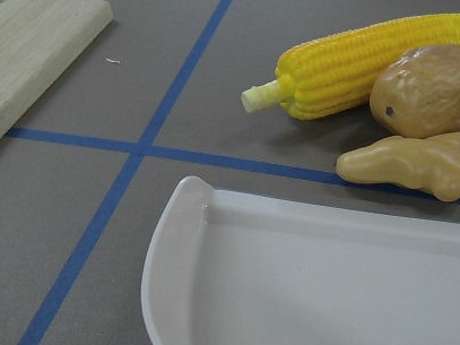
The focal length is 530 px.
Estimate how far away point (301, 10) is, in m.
0.46
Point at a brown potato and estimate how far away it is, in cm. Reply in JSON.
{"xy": [441, 88], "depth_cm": 31.3}
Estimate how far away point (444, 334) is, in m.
0.26
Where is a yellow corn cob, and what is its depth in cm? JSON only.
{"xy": [328, 74], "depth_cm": 33.1}
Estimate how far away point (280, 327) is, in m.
0.26
